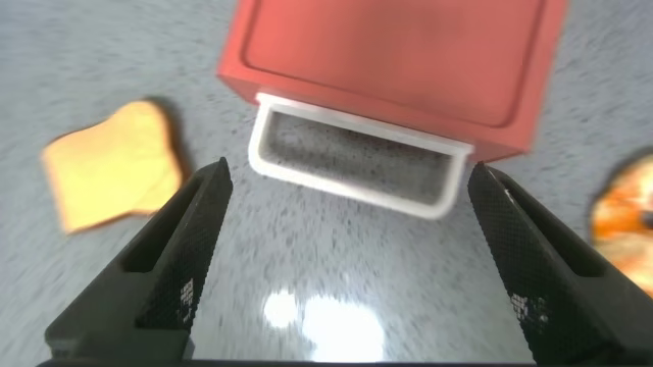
(1) depth from camera for point (594, 73)
A rough figure will do. Don't use digits.
Solution: Ten inches
(2) Of point (340, 252) and point (239, 88), is the latter farther from the camera? Answer yes or no.
Solution: No
(3) Where along the depth axis is point (592, 139), counting from the camera? A rough figure will do. Don't use digits.
Solution: Ten inches
(4) I'm checking: point (207, 103) further than 20 inches from the camera? Answer yes or no.
Solution: No
